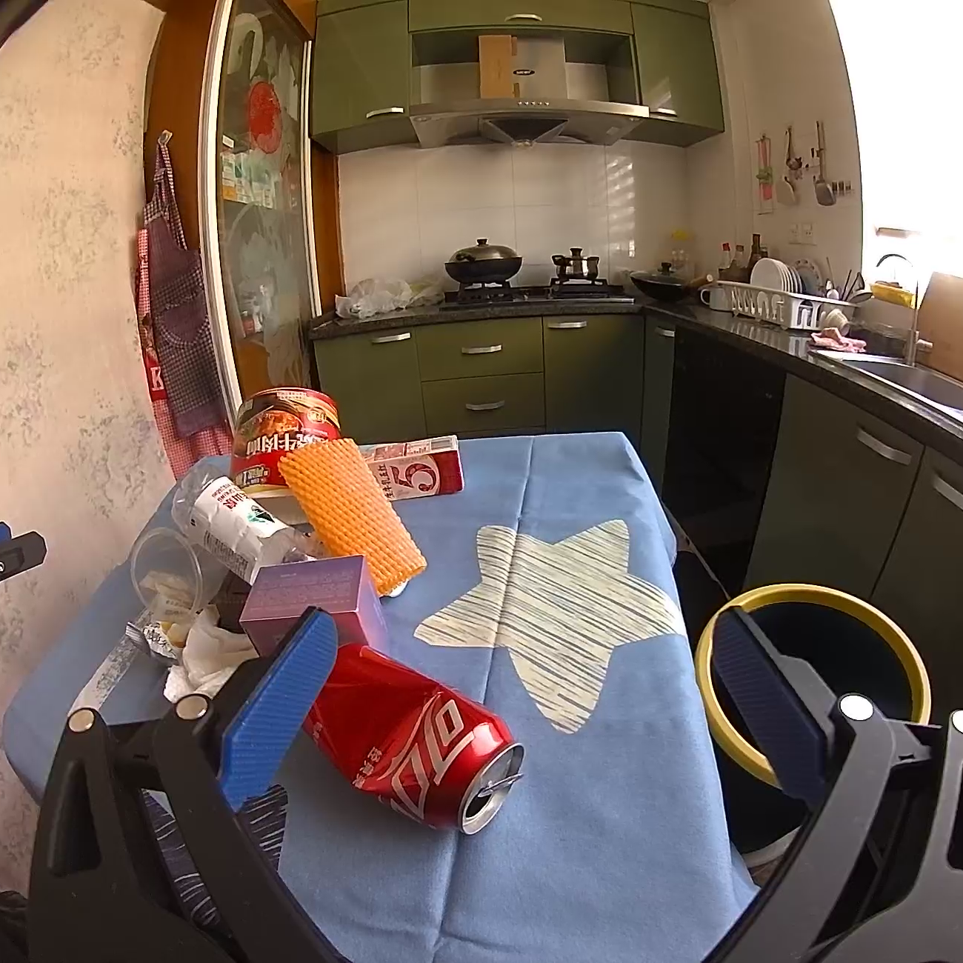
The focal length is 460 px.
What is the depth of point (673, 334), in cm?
137.9
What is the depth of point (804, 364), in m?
0.763
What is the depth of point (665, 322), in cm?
143.9
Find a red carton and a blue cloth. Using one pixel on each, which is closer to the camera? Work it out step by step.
Red carton: at (410, 470), depth ~ 48.2 cm
Blue cloth: at (608, 854), depth ~ 16.7 cm
Comparison: 16.7 < 48.2
Closer to the camera: blue cloth
